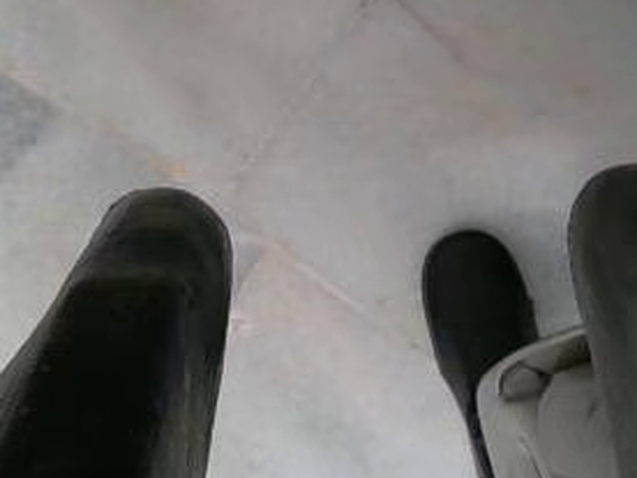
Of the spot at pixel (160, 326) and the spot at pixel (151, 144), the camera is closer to the spot at pixel (160, 326).
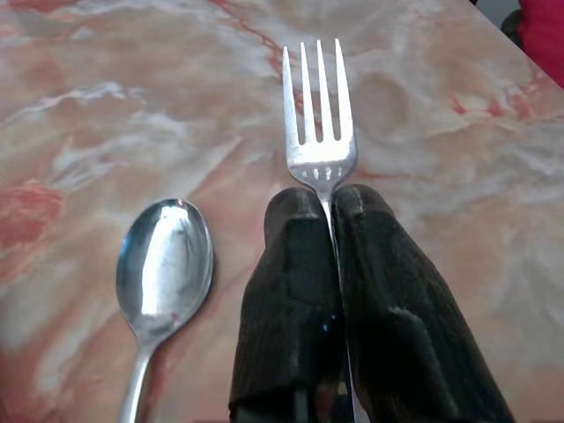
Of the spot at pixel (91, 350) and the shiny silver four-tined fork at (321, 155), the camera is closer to the shiny silver four-tined fork at (321, 155).
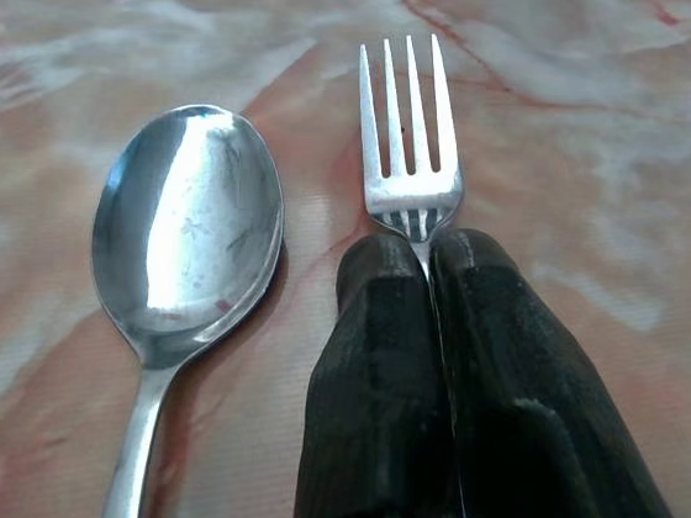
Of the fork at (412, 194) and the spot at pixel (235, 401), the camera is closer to the spot at pixel (235, 401).
